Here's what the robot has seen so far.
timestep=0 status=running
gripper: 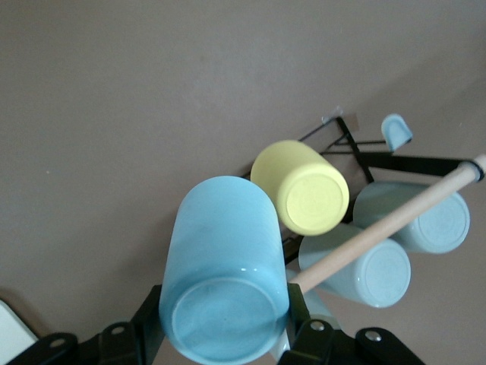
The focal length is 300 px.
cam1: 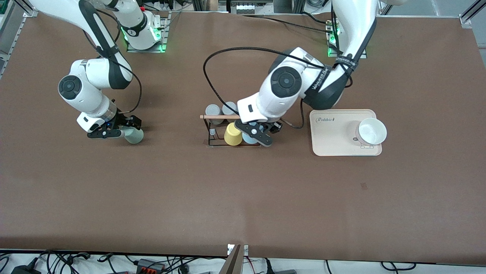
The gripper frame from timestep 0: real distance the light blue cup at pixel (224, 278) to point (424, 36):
0.437 m
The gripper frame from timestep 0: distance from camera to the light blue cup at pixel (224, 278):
0.119 m
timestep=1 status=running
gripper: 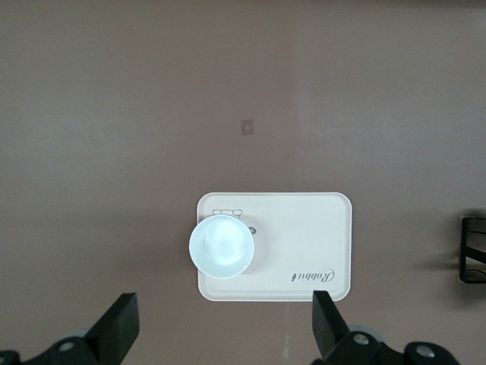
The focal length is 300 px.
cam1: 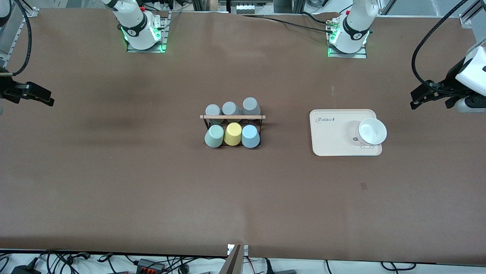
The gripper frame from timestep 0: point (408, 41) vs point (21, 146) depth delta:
0.062 m
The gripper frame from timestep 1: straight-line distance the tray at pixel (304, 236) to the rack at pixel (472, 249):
0.321 m
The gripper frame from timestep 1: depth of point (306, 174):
0.586 m
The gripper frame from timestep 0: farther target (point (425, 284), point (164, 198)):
Point (425, 284)
